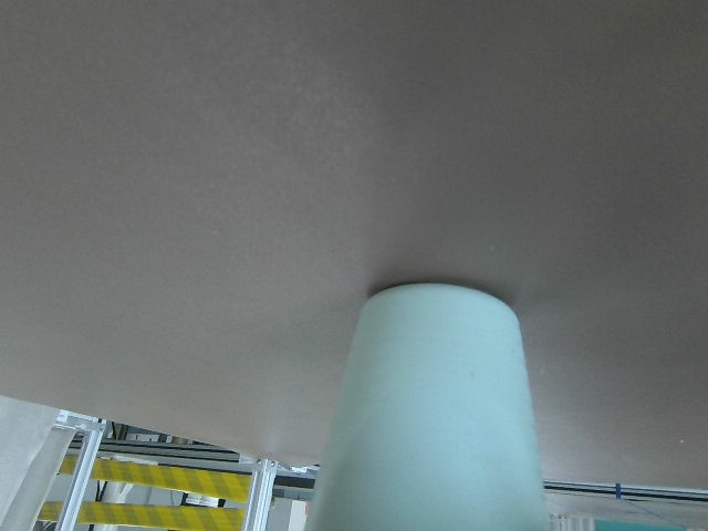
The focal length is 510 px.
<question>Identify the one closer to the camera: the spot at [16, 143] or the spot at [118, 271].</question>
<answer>the spot at [16, 143]</answer>
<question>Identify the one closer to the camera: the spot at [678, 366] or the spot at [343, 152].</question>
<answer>the spot at [343, 152]</answer>
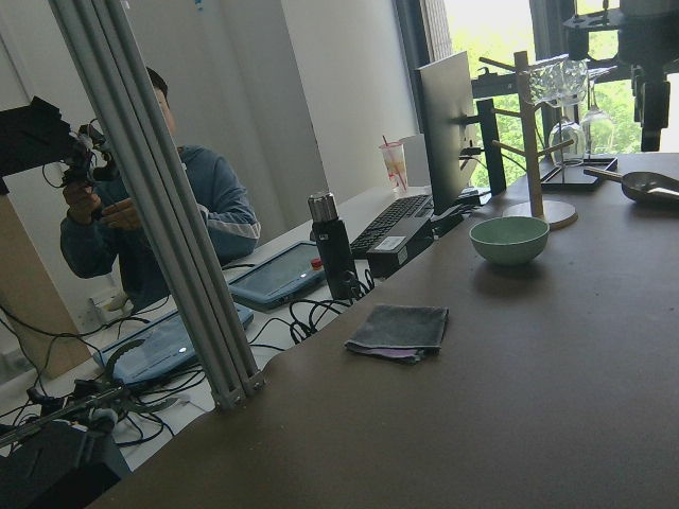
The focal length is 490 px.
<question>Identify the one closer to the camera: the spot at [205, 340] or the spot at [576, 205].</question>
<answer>the spot at [205, 340]</answer>
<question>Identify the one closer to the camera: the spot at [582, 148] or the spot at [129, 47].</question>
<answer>the spot at [129, 47]</answer>
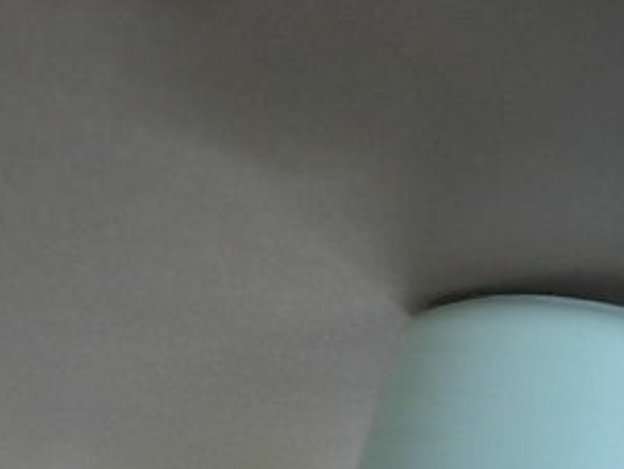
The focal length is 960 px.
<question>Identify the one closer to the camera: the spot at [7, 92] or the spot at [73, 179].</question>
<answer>the spot at [7, 92]</answer>
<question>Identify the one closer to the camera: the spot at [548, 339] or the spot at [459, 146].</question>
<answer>the spot at [459, 146]</answer>
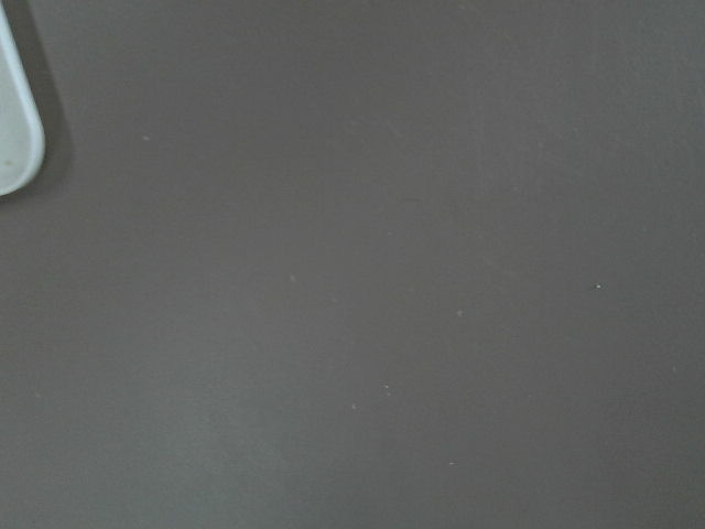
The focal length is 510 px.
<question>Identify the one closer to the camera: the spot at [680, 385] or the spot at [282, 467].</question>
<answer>the spot at [680, 385]</answer>
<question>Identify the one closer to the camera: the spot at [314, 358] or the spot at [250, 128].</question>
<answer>the spot at [250, 128]</answer>
